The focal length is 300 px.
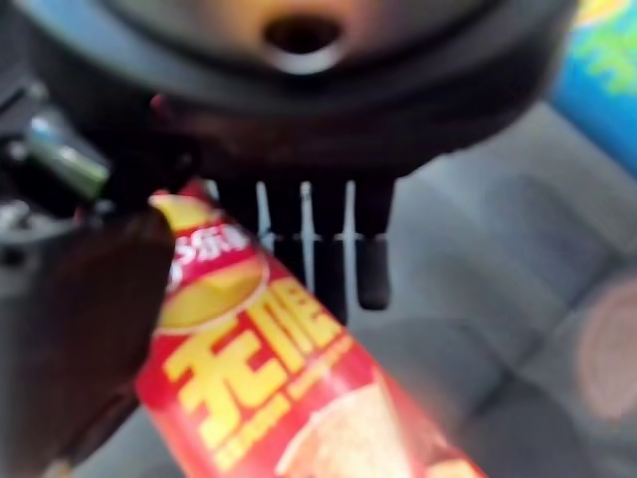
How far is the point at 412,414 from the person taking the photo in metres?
0.078

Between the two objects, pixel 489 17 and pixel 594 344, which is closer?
pixel 489 17

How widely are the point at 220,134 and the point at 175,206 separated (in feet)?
0.116

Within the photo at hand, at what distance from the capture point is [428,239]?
0.789 feet

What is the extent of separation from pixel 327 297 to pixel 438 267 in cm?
15.1

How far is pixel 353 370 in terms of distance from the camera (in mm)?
77

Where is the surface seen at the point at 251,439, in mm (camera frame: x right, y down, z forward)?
(-14, 41, 66)

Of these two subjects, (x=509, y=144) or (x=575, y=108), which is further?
(x=509, y=144)

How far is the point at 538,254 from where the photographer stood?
0.751 feet

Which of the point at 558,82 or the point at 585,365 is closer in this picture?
the point at 558,82

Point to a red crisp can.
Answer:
(270,389)

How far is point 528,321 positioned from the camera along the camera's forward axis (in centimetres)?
21.9

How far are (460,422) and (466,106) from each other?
22.2 cm

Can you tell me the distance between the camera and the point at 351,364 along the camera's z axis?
7.7cm

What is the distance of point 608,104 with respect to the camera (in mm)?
123

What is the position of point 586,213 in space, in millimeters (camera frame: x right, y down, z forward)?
(209, -28, 232)

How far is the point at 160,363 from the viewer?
74 mm
